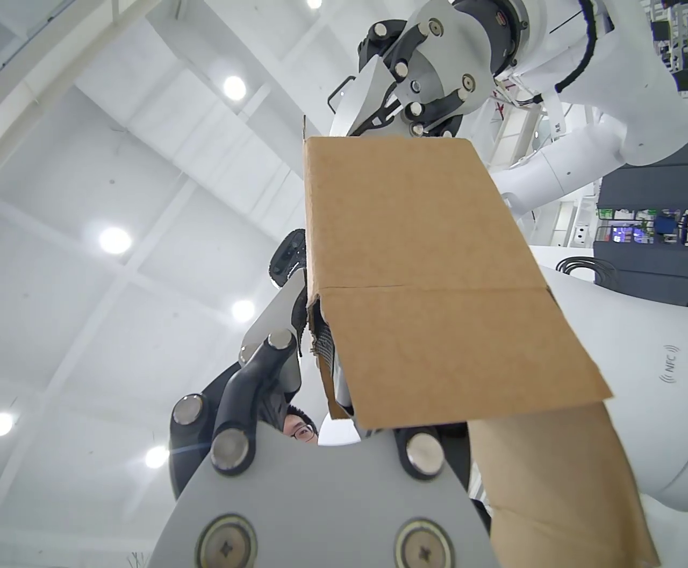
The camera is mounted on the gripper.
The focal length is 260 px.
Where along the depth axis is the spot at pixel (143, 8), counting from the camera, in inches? 120.9
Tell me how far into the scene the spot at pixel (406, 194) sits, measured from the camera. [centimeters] 10.0
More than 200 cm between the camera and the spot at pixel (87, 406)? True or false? True.
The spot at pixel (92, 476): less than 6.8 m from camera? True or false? True.
